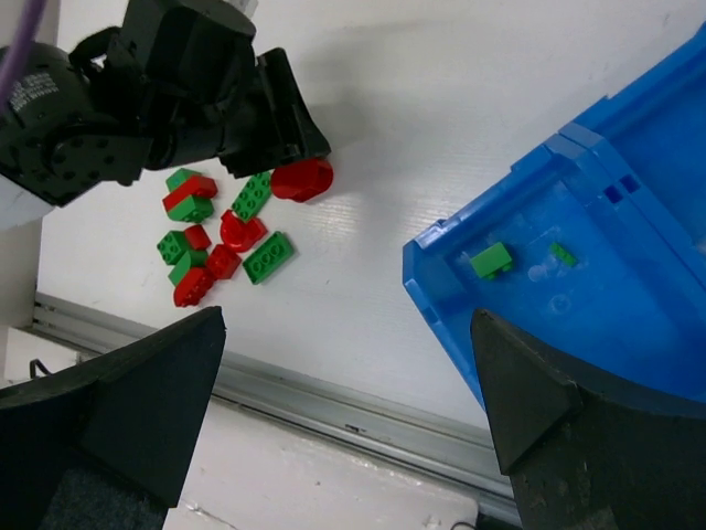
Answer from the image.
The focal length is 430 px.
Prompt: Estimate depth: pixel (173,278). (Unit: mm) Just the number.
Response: 534

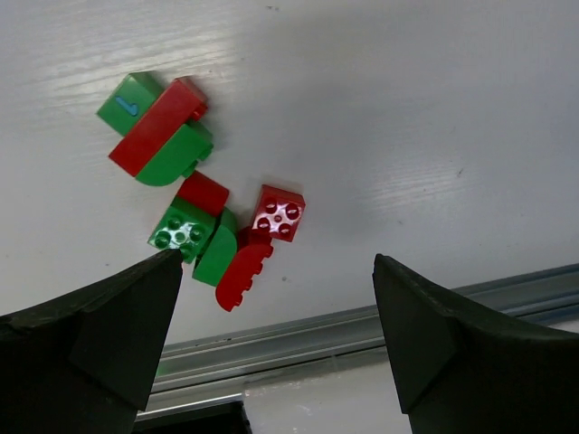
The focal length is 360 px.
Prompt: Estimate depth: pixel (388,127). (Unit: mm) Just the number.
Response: 251

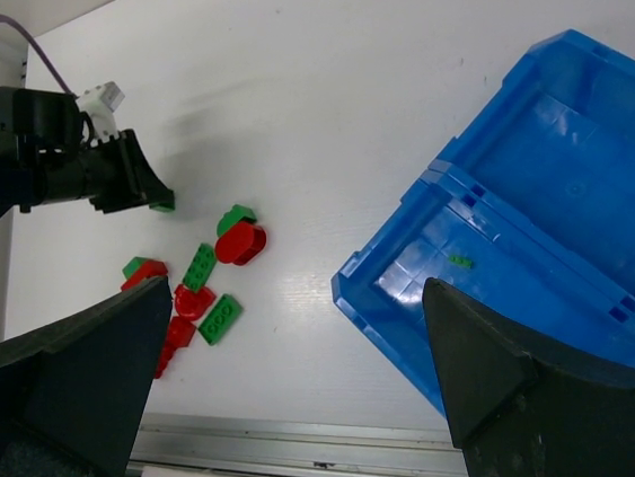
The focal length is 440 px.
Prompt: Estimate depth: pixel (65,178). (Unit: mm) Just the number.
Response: 466

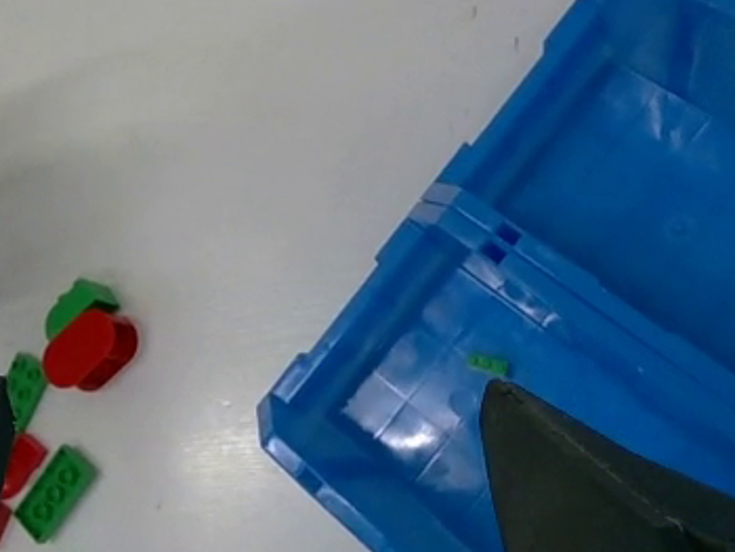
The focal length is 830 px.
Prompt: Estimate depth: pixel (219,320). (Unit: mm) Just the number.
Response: 552

